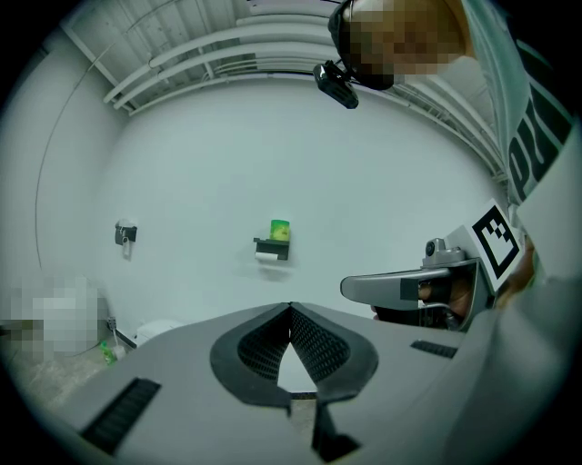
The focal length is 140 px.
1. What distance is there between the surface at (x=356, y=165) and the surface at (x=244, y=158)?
69.4 centimetres
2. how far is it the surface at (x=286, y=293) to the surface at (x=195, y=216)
68.8 centimetres
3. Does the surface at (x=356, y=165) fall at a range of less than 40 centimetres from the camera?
no
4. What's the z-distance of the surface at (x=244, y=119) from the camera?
79.8 centimetres
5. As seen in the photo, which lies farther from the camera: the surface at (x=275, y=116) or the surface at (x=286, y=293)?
the surface at (x=275, y=116)
